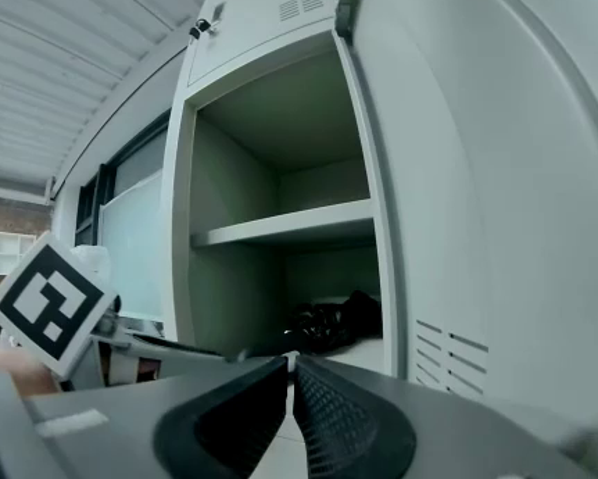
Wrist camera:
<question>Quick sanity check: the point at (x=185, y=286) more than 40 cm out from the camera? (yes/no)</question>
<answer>No</answer>
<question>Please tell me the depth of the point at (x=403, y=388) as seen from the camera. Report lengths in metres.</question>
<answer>0.065 m</answer>
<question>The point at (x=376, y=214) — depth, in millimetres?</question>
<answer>156 mm</answer>
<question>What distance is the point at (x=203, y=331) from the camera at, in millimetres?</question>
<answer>267 mm</answer>
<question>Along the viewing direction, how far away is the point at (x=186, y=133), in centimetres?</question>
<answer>27.3 cm</answer>
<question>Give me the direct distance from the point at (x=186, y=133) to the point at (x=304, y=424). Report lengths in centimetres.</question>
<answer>35.8 cm</answer>
